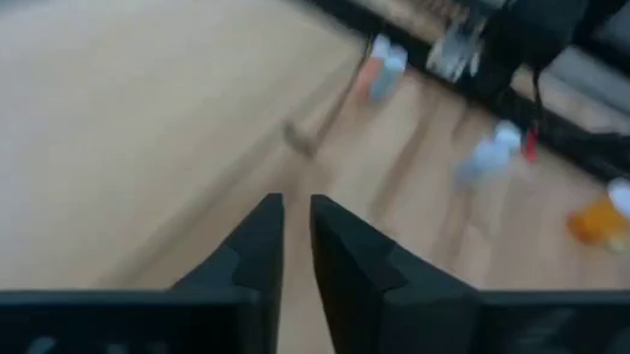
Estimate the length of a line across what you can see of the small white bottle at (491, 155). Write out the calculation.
True span ~ 8.2 cm
Opposite edges: (464, 183), (518, 129)
Span in pixels = sqrt((518 - 464)**2 + (183 - 129)**2) = 76 px
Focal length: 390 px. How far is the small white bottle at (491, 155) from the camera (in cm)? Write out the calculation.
Distance from the camera = focal length * true span / span in pixels = 390 * 8.2 / 76 = 42.1 cm
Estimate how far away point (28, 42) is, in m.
0.418
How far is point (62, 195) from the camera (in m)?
0.328
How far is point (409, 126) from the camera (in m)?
0.482
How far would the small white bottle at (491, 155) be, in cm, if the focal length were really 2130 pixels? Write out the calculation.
Distance from the camera = focal length * true span / span in pixels = 2130 * 8.2 / 76 = 229.8 cm
